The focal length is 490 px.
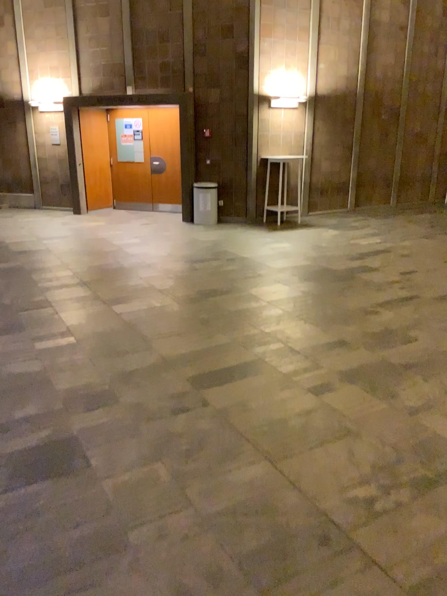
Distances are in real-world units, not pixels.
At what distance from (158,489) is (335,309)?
105 inches

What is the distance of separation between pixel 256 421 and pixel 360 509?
78cm

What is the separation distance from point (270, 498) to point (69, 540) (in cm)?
83

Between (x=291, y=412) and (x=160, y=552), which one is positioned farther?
(x=291, y=412)

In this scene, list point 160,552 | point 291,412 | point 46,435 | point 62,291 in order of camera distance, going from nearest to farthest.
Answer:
point 160,552 < point 46,435 < point 291,412 < point 62,291

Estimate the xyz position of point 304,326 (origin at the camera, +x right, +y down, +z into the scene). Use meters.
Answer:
(0.68, 0.28, 4.05)

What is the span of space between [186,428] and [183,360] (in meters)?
0.84

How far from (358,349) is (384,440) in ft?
3.73

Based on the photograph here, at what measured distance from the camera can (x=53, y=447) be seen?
97.9 inches

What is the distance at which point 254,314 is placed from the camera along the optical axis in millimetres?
4316

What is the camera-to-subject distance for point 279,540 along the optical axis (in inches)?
75.4

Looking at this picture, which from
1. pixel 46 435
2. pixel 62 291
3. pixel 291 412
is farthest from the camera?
pixel 62 291

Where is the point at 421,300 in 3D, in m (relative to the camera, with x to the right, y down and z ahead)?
(1.84, 0.08, 4.58)

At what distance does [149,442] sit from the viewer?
2.52 metres

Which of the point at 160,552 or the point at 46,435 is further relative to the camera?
the point at 46,435

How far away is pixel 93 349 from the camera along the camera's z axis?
3609mm

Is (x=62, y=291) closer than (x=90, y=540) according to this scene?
No

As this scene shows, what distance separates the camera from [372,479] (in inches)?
88.6

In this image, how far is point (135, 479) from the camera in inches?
88.5

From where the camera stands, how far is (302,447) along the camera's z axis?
249 cm

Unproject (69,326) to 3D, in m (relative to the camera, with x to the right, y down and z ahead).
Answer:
(-1.25, 0.28, 4.04)

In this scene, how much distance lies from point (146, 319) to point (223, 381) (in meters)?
1.28

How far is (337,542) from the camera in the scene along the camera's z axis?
1.90 m
